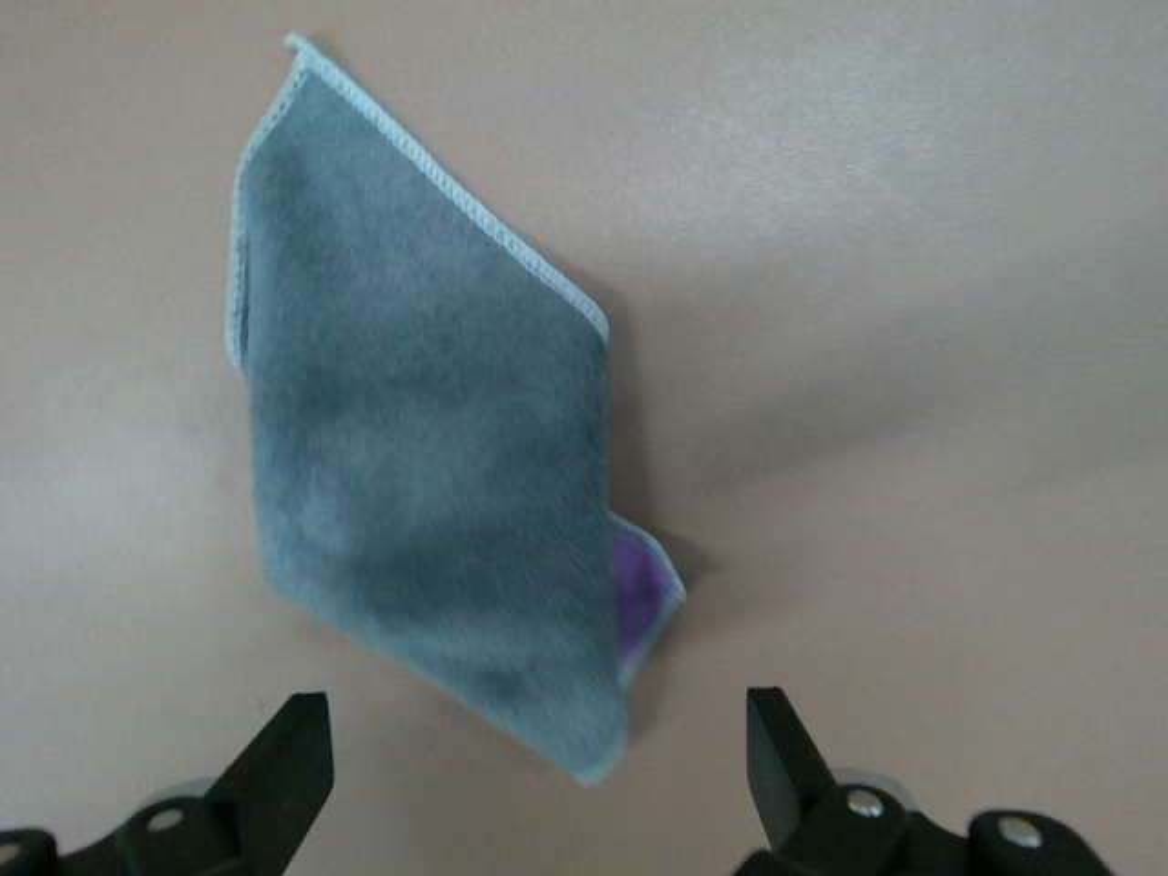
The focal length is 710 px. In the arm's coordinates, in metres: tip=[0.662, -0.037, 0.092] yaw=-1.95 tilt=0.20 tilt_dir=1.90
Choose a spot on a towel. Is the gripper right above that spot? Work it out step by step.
Towel: at (424, 364)
Where the gripper would land: (589, 558)
Error right in the image: about -0.057 m
Error up in the image: about 0.065 m
Image right, in the arm's axes = (cos(yaw), sin(yaw)) = (cos(-1.95), sin(-1.95)) = (-0.370, -0.929)
Image up, in the arm's axes = (-sin(yaw), cos(yaw)) = (0.929, -0.370)
Move = error right * image right + error up * image up = -0.057 * (-0.370, -0.929) + 0.065 * (0.929, -0.370) = (0.081, 0.029) m
Target = tip + move = (0.662, -0.037) + (0.081, 0.029) = (0.743, -0.008) m
Length of the move = sqrt(0.081^2 + 0.029^2) = 0.086 m
Lined up (within 0.02 m)? 0.086 >= 0.02, so no
